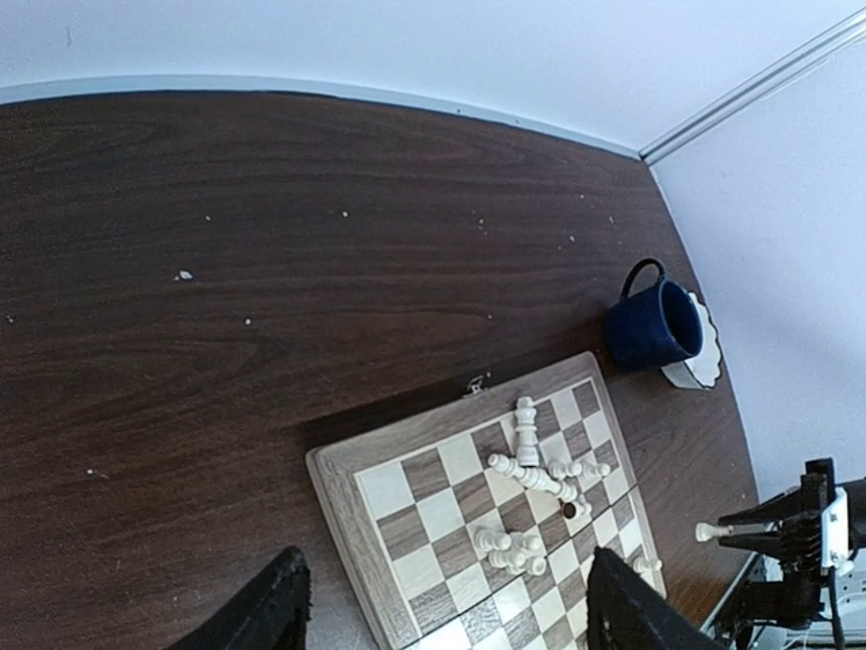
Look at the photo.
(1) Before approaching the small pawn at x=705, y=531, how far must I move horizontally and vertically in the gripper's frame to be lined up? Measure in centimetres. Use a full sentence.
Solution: Move the gripper 21.6 centimetres to the right and 19.1 centimetres down.
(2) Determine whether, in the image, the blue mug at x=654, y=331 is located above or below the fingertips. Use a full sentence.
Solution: In the image, the blue mug at x=654, y=331 is above the fingertips.
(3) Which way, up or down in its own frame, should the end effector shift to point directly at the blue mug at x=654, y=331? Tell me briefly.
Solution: Go down.
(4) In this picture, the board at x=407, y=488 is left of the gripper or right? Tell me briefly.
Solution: Measured against the claw, the board at x=407, y=488 lies left.
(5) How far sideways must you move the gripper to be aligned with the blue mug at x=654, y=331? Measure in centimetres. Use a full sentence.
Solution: The arm's lateral step to align the jaws with the blue mug at x=654, y=331 is 20.8 centimetres to the right.
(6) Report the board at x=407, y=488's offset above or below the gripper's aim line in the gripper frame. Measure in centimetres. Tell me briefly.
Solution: You'd move 12.2 centimetres down.
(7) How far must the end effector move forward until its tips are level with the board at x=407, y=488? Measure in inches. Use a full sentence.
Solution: Measured along the approach axis, the fingertips are short of the board at x=407, y=488 by 6.3 inches.
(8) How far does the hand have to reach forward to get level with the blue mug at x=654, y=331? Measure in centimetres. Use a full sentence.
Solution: In the gripper's forward direction, the gap from the tips to the blue mug at x=654, y=331 measures 33.5 centimetres.
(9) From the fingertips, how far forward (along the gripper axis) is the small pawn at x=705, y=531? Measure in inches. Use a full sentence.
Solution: Projected onto the approach axis, the distance from the fingertips to the small pawn at x=705, y=531 comes to 6.4 inches.
